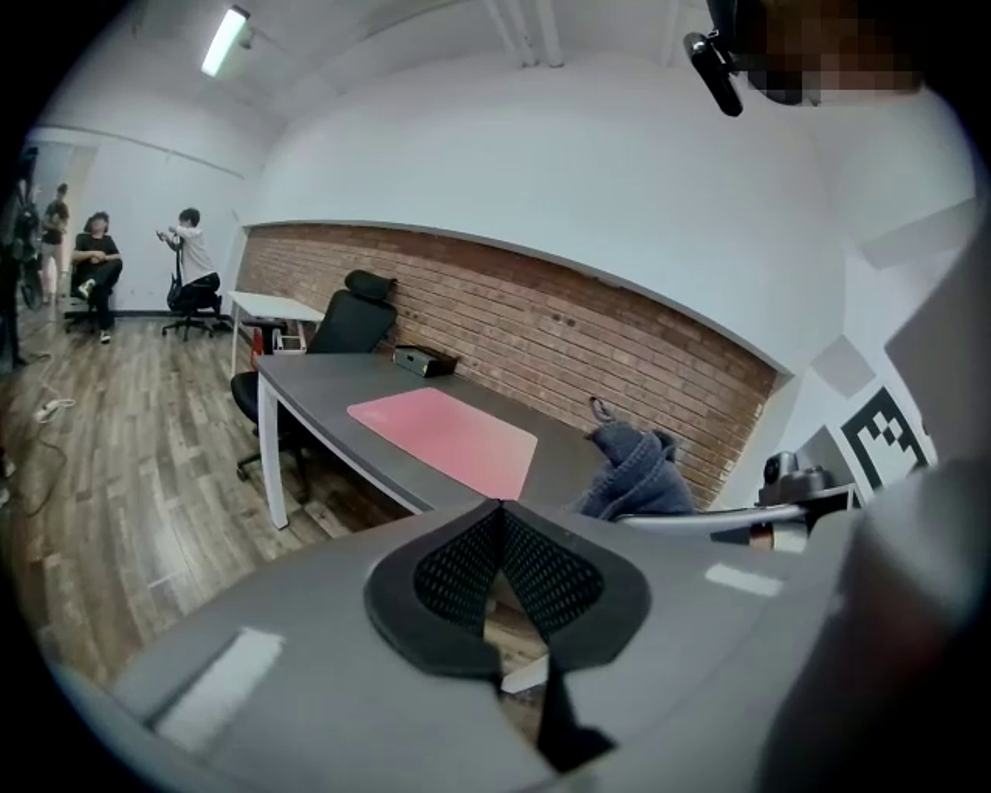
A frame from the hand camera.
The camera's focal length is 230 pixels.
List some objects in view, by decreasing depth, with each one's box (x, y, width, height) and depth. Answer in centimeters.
1. black office chair: [231, 269, 165, 233], 119.1 cm
2. black box: [393, 345, 65, 33], 95.9 cm
3. pink desk mat: [347, 387, 190, 113], 57.0 cm
4. blue denim cloth: [576, 420, 119, 100], 12.0 cm

